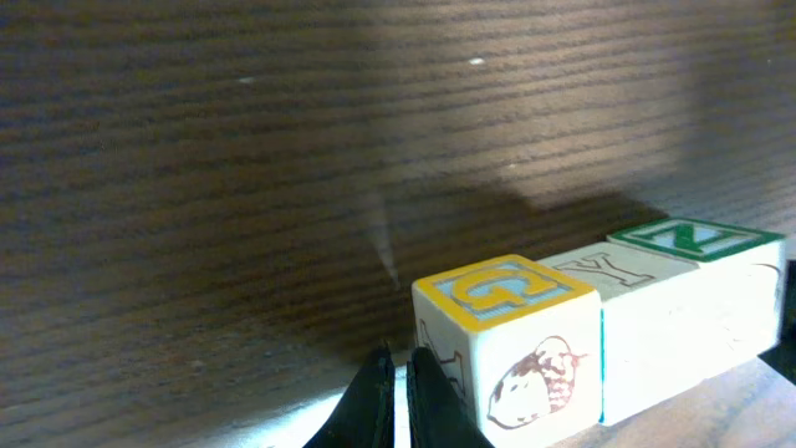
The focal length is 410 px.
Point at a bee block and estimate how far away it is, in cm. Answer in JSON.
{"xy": [506, 315], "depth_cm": 7.5}
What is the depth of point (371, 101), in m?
0.086
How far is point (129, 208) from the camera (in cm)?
7.4
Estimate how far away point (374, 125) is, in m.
0.087
